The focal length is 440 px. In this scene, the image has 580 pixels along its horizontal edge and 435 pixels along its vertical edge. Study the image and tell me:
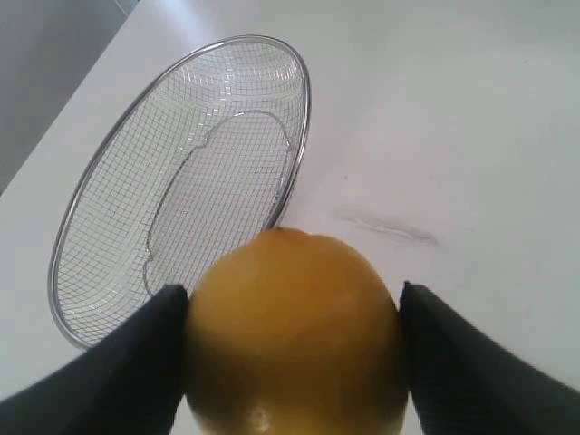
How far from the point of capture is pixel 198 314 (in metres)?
0.104

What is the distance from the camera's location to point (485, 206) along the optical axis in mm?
329

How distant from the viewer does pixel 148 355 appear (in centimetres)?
8.6

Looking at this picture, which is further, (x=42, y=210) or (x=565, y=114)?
(x=42, y=210)

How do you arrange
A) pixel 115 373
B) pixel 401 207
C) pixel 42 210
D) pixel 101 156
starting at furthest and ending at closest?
1. pixel 42 210
2. pixel 101 156
3. pixel 401 207
4. pixel 115 373

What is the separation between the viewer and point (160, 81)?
0.432 m

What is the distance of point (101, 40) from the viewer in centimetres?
111.8

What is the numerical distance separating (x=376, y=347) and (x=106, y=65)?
2.152 ft

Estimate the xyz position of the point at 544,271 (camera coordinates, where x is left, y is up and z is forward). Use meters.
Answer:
(-0.165, -0.048, 0.291)

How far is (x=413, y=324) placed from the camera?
0.342 feet

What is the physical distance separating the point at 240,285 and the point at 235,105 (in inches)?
14.86

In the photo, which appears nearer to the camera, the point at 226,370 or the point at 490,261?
the point at 226,370

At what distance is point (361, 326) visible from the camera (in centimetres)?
9.5

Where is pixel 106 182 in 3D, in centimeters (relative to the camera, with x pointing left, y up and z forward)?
(16.9, 1.4, 41.8)

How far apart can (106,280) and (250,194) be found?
0.145m

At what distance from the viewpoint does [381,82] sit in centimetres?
42.8

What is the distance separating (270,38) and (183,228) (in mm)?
191

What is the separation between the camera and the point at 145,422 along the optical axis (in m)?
0.085

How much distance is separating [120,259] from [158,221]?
4.8 cm

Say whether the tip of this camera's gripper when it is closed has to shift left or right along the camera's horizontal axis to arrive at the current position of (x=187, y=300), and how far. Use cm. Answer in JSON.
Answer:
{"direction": "left", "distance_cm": 2.7}

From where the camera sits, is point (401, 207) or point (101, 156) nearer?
point (401, 207)

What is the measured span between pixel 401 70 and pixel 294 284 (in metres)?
0.375

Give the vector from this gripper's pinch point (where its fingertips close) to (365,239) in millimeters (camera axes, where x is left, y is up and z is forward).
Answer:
(-59, -2, 233)

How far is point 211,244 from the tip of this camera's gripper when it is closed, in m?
0.282

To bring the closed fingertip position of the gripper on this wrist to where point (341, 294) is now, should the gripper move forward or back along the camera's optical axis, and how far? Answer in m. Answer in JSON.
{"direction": "back", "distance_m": 0.022}

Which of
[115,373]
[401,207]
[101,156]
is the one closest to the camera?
[115,373]

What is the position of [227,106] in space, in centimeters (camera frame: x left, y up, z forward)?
(6.2, 9.4, 45.9)
